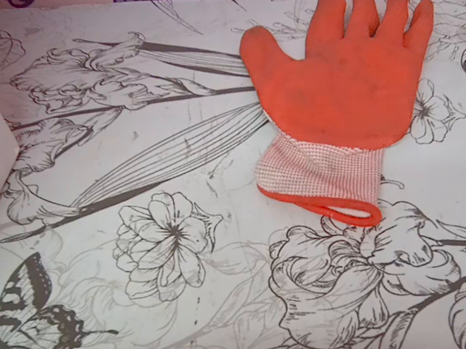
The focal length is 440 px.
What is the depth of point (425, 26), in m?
0.31
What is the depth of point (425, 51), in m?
0.30
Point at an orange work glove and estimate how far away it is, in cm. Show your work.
Position in the image: (337, 100)
Endpoints: (248, 72), (413, 110)
Span in the image = sqrt((413 - 248)**2 + (110 - 72)**2) = 169 px
True span ~ 10.9 cm
Depth = focal length * true span / span in the image = 440 * 10.9 / 169 = 28.4 cm
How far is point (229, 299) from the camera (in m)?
0.20
